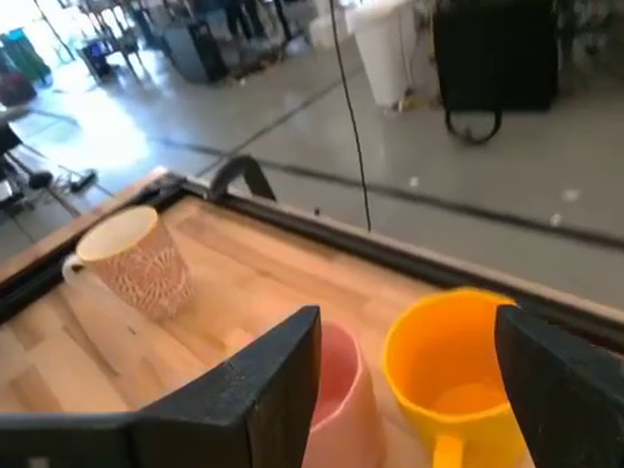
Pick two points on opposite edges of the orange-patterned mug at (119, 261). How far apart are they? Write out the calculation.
True size ~ 11.7 cm
Endpoints: (100, 223), (147, 317)
Size in pixels = sqrt((147 - 100)**2 + (317 - 223)**2) = 105 px
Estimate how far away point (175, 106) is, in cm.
394.0
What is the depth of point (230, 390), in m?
0.064
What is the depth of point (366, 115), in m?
3.003
